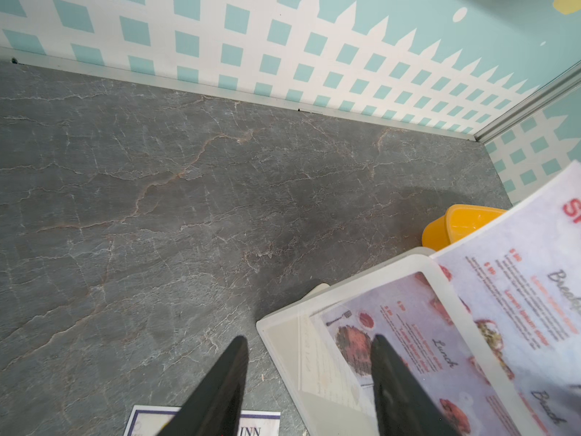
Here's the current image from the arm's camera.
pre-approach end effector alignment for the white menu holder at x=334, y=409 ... Right 2.5 centimetres, down 16.7 centimetres.
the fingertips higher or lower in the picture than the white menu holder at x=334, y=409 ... Higher.
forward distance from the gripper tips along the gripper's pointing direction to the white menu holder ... 6.1 centimetres.
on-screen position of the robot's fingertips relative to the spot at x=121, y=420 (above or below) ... Above.
